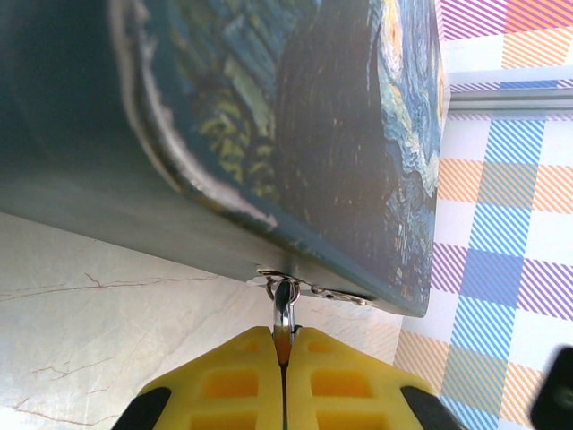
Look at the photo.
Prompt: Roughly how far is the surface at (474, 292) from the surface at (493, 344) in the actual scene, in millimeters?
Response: 90 millimetres.

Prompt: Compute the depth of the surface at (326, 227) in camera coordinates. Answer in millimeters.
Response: 65 millimetres.

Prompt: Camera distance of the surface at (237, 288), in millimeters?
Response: 186 millimetres.

